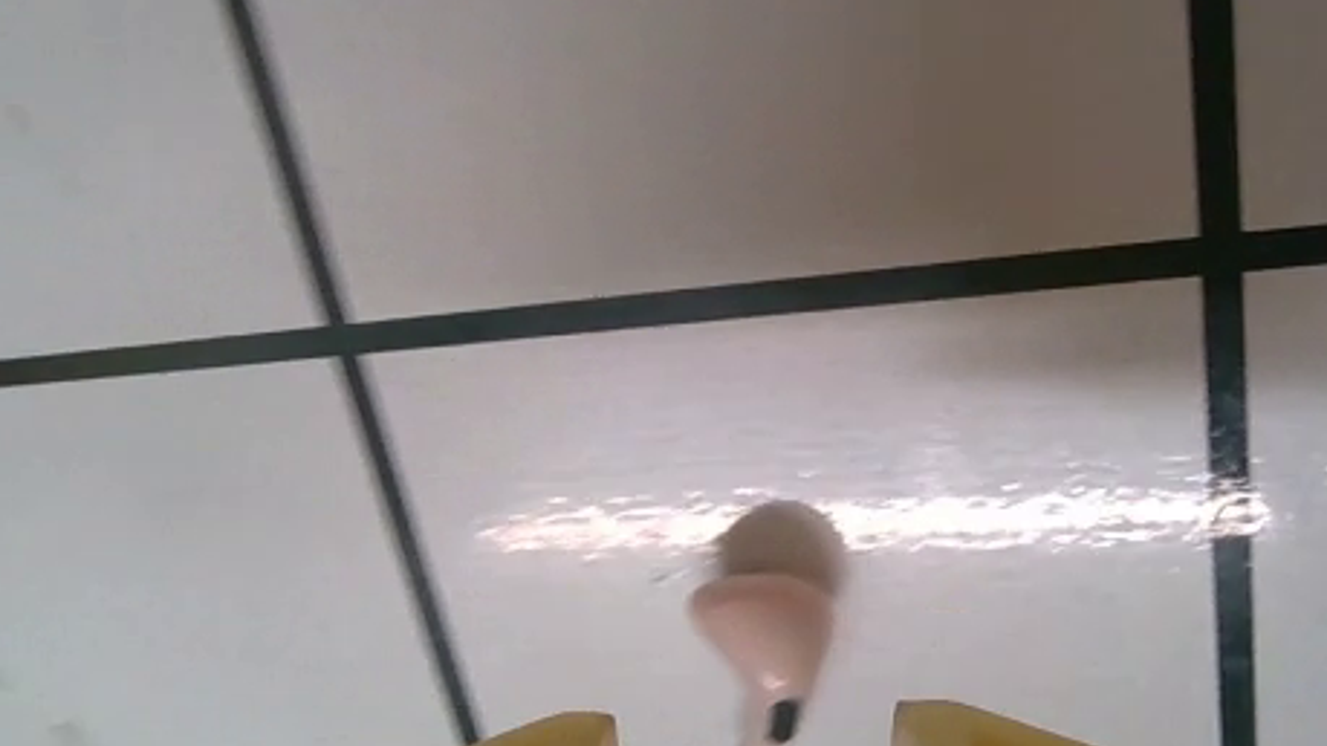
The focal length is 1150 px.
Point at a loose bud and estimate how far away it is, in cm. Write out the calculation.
Position in the image: (770, 611)
Edge pixels: (688, 614), (827, 654)
Span in pixels = sqrt((827 - 688)^2 + (654 - 614)^2) = 145 px
Physical span ≈ 1.8 cm
Distance from the camera = focal length * physical span / span in pixels = 1150 * 1.8 / 145 = 14.3 cm
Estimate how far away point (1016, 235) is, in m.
0.115
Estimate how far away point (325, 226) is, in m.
0.134
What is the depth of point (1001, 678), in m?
0.135
